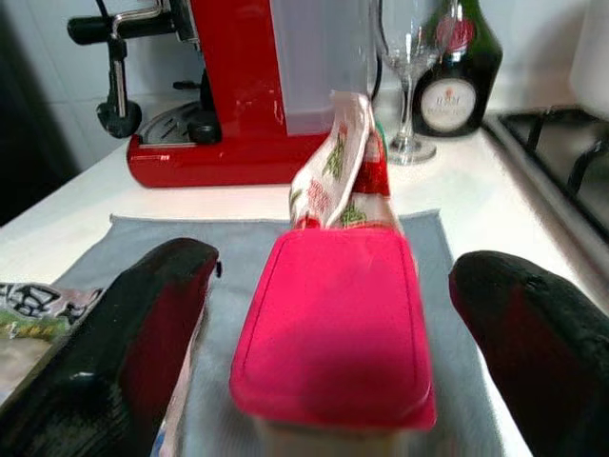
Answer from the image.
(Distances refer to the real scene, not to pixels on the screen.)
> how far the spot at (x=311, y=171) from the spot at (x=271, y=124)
~13.1 cm
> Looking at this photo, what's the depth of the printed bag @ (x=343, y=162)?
~20.5 cm
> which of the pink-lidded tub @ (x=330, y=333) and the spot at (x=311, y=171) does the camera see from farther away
the spot at (x=311, y=171)
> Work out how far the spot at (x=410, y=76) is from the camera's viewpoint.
~37.8 cm
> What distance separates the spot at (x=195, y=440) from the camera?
~15.9 cm
